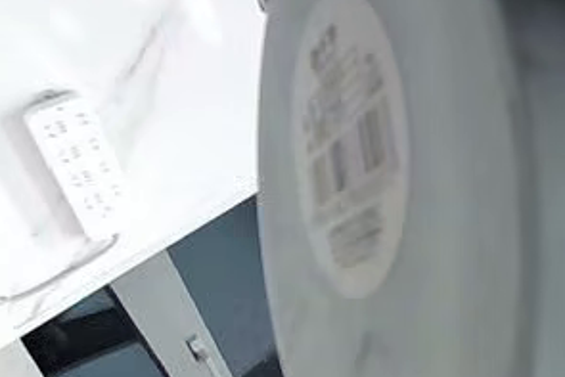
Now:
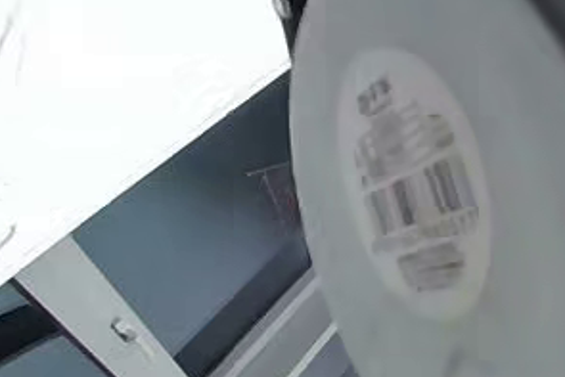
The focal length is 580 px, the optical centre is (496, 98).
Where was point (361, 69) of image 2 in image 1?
moved
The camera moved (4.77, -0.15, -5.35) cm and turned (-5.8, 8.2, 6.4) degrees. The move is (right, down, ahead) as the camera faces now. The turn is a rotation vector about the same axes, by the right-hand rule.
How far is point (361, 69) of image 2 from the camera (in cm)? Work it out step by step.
Match in image 1: it moved, so can't triangulate
Estimated depth ~ 10.1 cm
